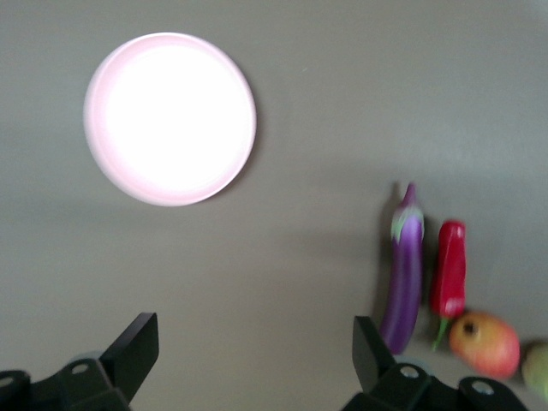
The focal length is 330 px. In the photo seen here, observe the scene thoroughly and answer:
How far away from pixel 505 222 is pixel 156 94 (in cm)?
47.9

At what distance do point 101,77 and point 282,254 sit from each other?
311 millimetres

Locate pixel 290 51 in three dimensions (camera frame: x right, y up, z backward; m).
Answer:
(0.017, 0.192, -0.402)

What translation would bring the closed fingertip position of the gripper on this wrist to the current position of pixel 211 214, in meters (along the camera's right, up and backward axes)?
(-0.075, 0.055, -0.272)

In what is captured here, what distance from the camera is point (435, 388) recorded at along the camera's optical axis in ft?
0.334

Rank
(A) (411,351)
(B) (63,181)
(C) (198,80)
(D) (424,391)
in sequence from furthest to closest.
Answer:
(A) (411,351)
(B) (63,181)
(C) (198,80)
(D) (424,391)

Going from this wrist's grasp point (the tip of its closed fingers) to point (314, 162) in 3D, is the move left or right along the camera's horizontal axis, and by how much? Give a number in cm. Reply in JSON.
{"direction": "right", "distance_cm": 5.9}

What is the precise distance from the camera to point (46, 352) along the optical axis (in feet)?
1.544

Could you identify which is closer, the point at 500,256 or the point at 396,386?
the point at 396,386

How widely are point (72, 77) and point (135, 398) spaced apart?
450mm

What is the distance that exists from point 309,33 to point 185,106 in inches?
6.88

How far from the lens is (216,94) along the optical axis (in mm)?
405

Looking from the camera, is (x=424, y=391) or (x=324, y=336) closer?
(x=424, y=391)

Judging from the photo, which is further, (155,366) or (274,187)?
(155,366)

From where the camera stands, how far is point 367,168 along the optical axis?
42.5 cm

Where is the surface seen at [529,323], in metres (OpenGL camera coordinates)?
(0.353, -0.159, -0.460)

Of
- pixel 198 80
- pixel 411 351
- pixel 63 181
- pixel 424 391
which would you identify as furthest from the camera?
pixel 411 351

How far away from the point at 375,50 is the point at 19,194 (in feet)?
1.614

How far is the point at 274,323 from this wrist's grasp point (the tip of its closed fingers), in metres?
0.313

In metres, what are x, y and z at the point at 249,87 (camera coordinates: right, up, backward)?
(-0.033, 0.150, -0.409)

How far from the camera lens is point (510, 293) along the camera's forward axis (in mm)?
453

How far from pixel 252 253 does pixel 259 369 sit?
17.2 cm

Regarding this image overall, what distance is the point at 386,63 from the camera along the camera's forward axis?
403 millimetres

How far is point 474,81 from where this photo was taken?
40.6cm

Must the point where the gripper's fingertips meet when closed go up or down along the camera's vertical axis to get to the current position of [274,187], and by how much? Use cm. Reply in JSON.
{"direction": "up", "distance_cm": 9.1}

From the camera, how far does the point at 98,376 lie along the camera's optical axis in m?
0.101

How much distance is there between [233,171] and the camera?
40.7 centimetres
